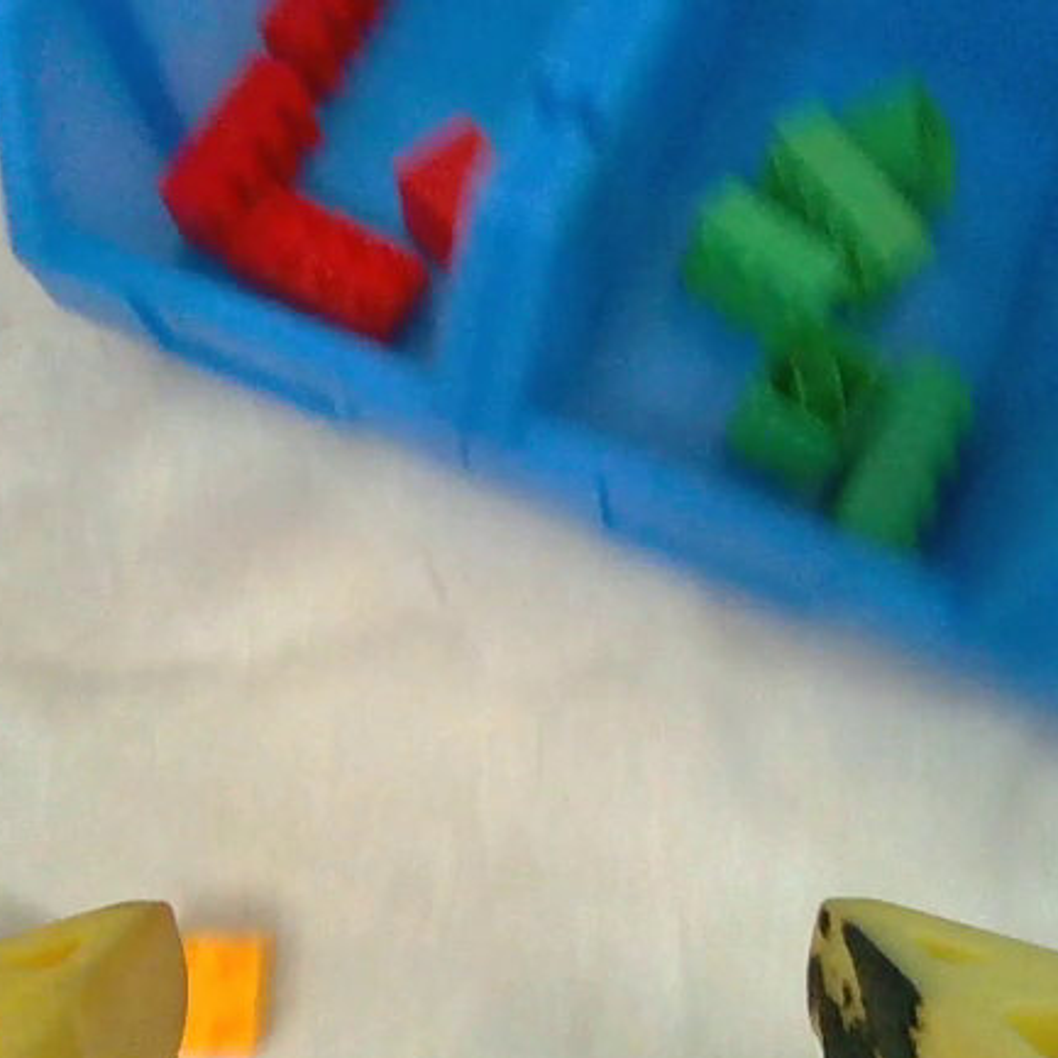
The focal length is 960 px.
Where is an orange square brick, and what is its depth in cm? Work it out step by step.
Pixel: (228, 966)
Edge pixels: (224, 1056), (227, 936)
Size in the image = sqrt((227 - 224)^2 + (1056 - 936)^2) = 120 px
Physical size: about 3.1 cm
Distance = focal length * physical size / size in the image = 960 * 3.1 / 120 = 24.8 cm
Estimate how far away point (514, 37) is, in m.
0.365
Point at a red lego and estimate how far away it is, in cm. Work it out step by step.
Pixel: (304, 255)
Edge pixels: (240, 222), (411, 308)
Size in the image = sqrt((411 - 240)^2 + (308 - 222)^2) = 191 px
Physical size: about 6.5 cm
Distance = focal length * physical size / size in the image = 960 * 6.5 / 191 = 32.7 cm
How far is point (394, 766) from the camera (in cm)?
29.8
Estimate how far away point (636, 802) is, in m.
0.293
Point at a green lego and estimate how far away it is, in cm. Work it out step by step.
Pixel: (761, 267)
Edge pixels: (697, 222), (826, 314)
Size in the image = sqrt((826 - 697)^2 + (314 - 222)^2) = 158 px
Physical size: about 5.1 cm
Distance = focal length * physical size / size in the image = 960 * 5.1 / 158 = 31.0 cm
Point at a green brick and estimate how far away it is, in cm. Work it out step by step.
Pixel: (819, 177)
Edge pixels: (779, 126), (904, 279)
Size in the image = sqrt((904 - 779)^2 + (279 - 126)^2) = 198 px
Physical size: about 6.5 cm
Distance = focal length * physical size / size in the image = 960 * 6.5 / 198 = 31.5 cm
